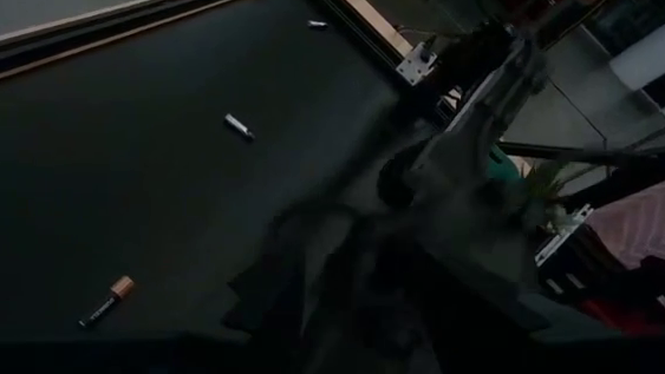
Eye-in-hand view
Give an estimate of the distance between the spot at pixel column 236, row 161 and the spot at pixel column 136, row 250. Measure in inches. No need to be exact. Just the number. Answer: 6
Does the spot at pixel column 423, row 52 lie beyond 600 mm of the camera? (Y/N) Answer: Y.
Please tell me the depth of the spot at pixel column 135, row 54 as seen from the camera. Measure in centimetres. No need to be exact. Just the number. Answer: 47
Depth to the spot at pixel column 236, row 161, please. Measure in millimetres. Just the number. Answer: 475
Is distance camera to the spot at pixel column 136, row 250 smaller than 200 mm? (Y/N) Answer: N.
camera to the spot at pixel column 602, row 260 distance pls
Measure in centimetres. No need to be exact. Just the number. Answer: 82
